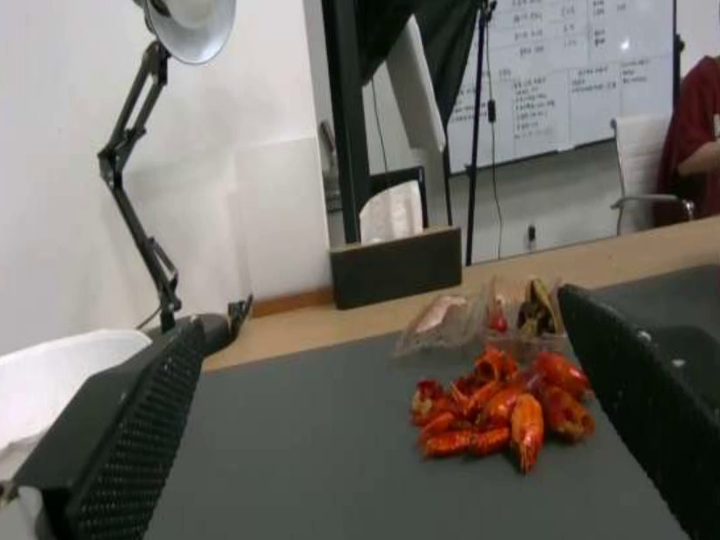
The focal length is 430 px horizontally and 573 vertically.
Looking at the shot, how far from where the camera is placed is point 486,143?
2631mm

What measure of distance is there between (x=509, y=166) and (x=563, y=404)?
100.12 inches

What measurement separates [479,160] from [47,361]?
99.57 inches

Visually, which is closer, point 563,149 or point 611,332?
point 611,332

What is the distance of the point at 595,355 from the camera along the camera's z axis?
0.11m

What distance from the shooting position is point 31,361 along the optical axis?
40.8 cm

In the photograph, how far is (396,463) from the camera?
1.113ft

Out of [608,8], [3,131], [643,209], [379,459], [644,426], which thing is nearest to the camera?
[644,426]

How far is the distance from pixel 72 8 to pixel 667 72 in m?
3.04

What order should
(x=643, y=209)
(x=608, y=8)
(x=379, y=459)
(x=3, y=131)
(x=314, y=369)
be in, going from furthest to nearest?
1. (x=608, y=8)
2. (x=643, y=209)
3. (x=3, y=131)
4. (x=314, y=369)
5. (x=379, y=459)

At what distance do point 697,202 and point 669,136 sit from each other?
23.6cm

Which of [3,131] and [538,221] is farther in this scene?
[538,221]

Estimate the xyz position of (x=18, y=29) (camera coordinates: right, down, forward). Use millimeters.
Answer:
(-599, -317, 719)

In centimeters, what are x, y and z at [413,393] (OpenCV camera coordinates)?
(5.4, 9.4, 43.6)

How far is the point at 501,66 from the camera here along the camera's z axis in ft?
8.44

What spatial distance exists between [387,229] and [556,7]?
7.678 ft

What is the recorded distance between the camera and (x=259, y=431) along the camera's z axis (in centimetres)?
41.3

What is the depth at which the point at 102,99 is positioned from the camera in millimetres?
753

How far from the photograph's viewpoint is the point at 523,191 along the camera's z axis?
287.4 centimetres

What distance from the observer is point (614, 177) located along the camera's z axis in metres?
2.90

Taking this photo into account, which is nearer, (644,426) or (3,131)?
(644,426)

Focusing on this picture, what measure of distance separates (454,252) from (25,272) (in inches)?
31.31

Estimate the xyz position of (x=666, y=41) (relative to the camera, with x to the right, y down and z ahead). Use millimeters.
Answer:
(1800, -1006, 2580)
